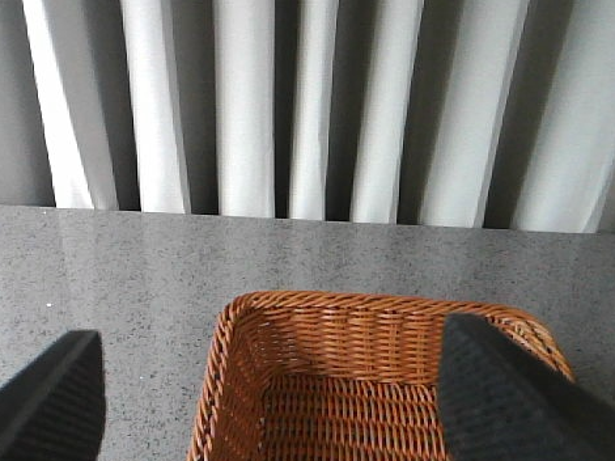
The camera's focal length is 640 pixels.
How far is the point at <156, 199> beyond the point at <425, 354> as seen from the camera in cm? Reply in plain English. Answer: In this image, the point at <156, 199> is behind the point at <425, 354> by roughly 21.7 cm.
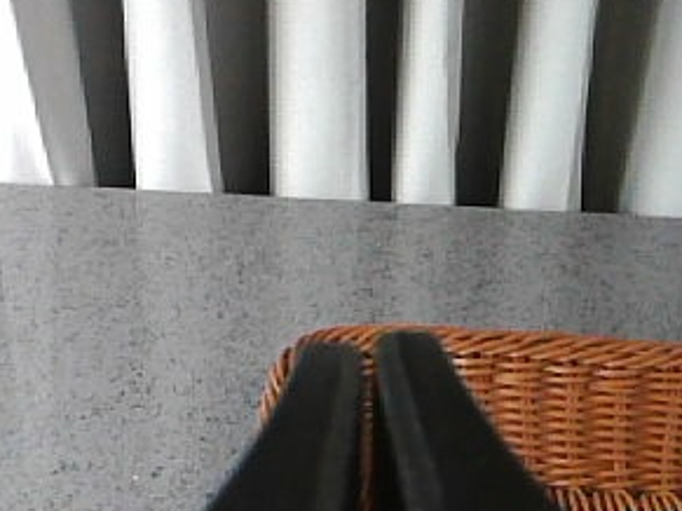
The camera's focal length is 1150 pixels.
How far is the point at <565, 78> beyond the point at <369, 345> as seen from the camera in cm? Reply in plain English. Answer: In this image, the point at <565, 78> is behind the point at <369, 345> by roughly 15.7 cm.
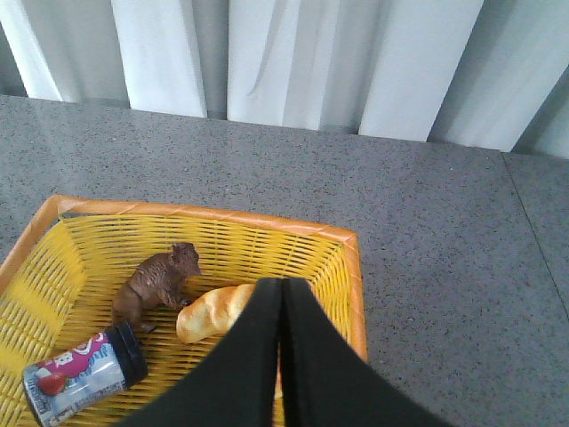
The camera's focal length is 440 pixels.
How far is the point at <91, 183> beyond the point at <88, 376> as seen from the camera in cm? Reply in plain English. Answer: In this image, the point at <91, 183> is behind the point at <88, 376> by roughly 18.3 cm.
